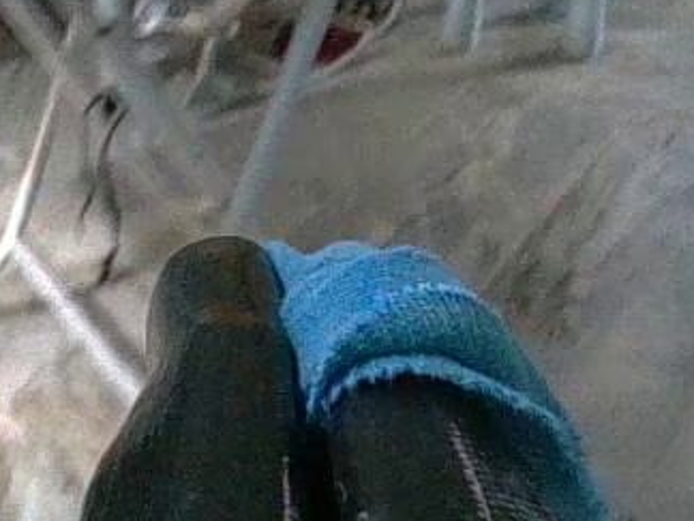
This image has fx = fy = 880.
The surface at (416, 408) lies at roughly seven centimetres from the camera.
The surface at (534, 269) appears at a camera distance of one hundred thirty-five centimetres.
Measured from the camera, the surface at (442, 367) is seven centimetres away.
